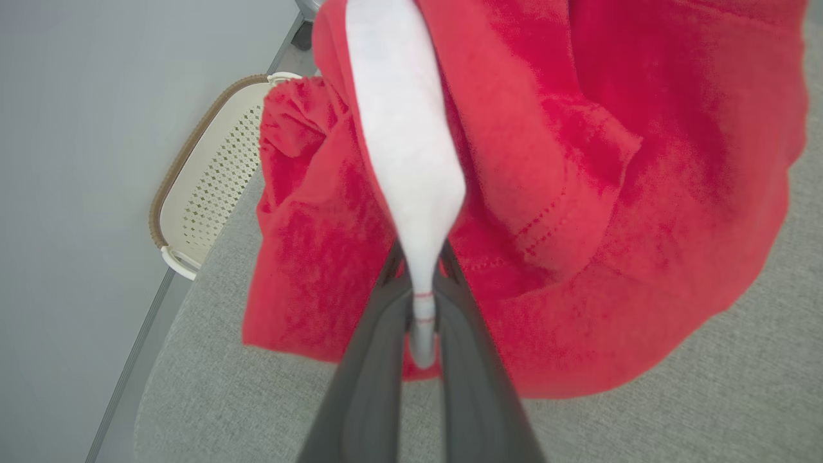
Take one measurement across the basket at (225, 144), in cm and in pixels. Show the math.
Physical span ≈ 32.6 cm
Opposite edges: (162, 257), (265, 75)
Span in the image = sqrt((265 - 162)^2 + (257 - 75)^2) = 209 px
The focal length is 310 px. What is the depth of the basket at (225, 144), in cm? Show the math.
Depth = focal length * physical span / span in the image = 310 * 32.6 / 209 = 48.4 cm
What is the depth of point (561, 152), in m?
0.08
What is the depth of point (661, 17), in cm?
8.0
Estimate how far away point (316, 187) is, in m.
0.09
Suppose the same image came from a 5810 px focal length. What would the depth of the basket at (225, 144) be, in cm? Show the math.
Depth = focal length * physical span / span in the image = 5810 * 32.6 / 209 = 906.2 cm
